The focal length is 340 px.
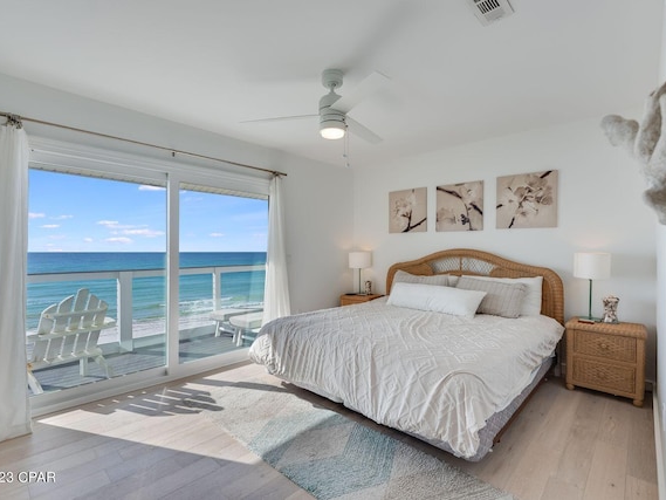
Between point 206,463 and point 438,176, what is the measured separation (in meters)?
3.87

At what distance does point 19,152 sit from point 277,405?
2.73 meters

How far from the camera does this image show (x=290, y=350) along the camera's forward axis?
2828mm

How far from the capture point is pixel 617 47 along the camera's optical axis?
2104 mm

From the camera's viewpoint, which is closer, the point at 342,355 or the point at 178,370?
the point at 342,355

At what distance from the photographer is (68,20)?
1961 millimetres

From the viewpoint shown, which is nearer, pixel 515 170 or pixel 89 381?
pixel 89 381

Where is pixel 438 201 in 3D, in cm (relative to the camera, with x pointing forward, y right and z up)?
(438, 137, 62)

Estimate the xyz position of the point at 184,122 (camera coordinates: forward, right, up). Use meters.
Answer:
(3.46, -1.48, 1.28)

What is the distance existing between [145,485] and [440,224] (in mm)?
3813

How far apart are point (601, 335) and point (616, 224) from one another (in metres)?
1.09

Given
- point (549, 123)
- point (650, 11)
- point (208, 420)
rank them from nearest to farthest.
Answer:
point (650, 11)
point (208, 420)
point (549, 123)

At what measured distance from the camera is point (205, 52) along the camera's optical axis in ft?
7.33

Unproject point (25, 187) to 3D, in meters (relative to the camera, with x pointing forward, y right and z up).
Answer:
(2.60, -2.28, 0.46)

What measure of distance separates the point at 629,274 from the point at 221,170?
4.21 meters

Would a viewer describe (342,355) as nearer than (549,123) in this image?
Yes

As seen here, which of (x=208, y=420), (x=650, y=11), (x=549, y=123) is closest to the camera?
(x=650, y=11)

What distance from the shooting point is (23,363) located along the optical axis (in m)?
2.54

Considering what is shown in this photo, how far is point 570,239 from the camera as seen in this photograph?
3.40 metres

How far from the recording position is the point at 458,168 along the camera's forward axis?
4.20 m

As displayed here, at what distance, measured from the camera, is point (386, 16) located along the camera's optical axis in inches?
74.0

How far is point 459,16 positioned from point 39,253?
3472 millimetres

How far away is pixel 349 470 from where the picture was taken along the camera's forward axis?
2022mm
